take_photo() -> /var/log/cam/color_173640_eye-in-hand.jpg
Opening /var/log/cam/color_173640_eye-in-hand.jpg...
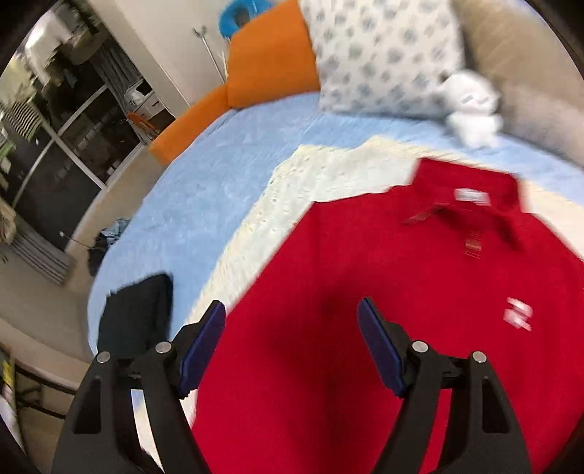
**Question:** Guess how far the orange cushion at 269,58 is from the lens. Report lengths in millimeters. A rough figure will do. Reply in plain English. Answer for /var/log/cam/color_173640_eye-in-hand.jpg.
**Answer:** It's 583 mm away.

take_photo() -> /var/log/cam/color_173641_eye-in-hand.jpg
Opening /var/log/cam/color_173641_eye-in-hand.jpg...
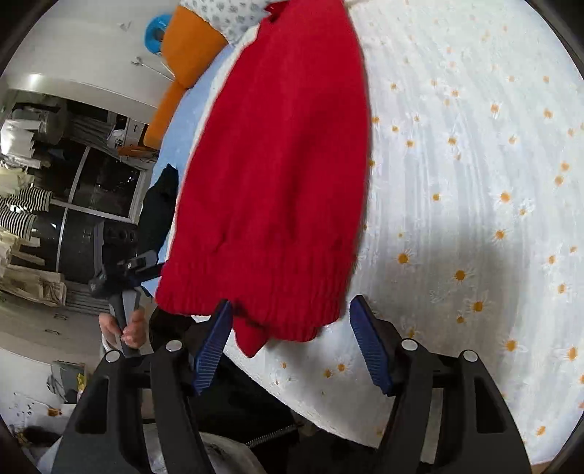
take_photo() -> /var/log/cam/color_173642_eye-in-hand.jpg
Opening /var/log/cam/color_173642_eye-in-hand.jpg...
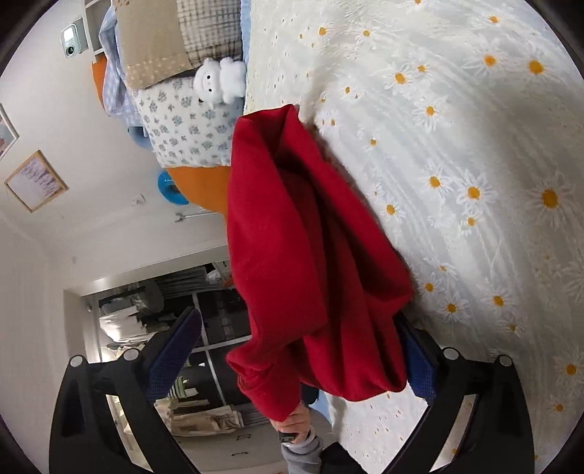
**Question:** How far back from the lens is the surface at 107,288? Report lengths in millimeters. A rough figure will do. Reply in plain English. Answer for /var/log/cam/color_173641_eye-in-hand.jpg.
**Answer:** That's 238 mm.

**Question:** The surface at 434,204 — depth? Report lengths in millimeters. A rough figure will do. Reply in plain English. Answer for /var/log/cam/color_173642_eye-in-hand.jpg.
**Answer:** Approximately 72 mm.

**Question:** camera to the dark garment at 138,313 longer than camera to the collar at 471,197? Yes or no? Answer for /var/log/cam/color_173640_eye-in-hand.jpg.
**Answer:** yes

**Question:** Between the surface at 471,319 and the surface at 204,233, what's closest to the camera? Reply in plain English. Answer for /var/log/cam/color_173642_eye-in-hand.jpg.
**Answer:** The surface at 471,319 is nearer the lens.

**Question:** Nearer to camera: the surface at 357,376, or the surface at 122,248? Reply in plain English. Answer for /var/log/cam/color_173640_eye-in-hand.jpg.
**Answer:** The surface at 357,376, by the look of it.

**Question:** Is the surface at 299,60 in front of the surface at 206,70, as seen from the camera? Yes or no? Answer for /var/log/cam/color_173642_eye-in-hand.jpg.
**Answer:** yes

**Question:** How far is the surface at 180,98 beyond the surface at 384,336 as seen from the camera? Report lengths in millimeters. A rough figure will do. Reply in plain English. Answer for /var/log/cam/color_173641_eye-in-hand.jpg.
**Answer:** About 917 mm further away.

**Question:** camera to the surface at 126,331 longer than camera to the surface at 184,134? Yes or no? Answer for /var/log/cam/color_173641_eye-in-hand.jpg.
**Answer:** no

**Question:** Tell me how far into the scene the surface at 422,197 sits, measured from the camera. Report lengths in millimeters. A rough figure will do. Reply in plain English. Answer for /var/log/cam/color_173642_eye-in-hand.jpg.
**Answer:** Depth: 77 mm.

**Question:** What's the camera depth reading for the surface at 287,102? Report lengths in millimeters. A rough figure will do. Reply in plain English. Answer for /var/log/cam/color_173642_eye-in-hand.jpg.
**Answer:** Depth: 182 mm.

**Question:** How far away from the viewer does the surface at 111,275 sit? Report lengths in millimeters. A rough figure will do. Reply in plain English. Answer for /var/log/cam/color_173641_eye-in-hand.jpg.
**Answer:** I'd say 225 mm.

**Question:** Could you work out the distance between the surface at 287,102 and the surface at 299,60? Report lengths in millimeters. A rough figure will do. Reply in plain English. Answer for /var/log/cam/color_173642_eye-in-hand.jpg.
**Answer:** It comes to 52 mm.

